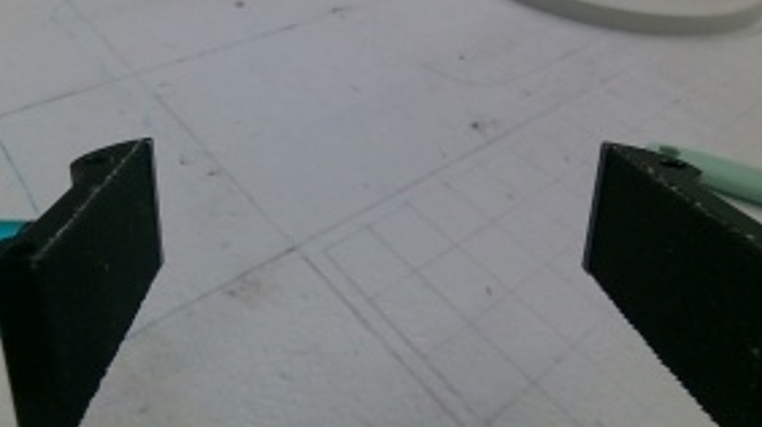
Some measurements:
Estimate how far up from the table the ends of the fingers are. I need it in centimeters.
7.6 cm.
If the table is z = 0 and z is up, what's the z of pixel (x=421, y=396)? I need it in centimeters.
0.0 cm.
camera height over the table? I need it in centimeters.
15.2 cm.
